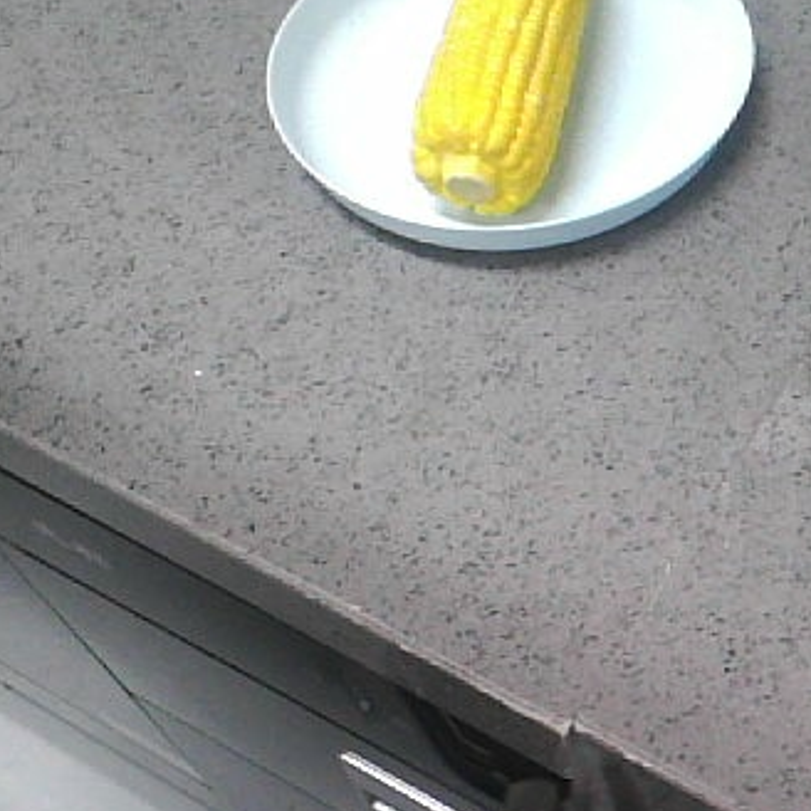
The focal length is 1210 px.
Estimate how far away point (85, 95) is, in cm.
49.6
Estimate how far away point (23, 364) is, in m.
0.424
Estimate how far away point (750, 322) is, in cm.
41.8
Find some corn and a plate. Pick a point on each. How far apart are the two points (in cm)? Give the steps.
Corn: pixel (495, 97), depth: about 41.3 cm
Plate: pixel (671, 48), depth: about 48.4 cm
Difference across the image: about 8.0 cm
Depth difference = 48.4 - 41.3 = 7.1 cm
Total distance = sqrt(difference across the image^2 + depth difference^2) = sqrt(8.0^2 + 7.1^2) = 10.7 cm
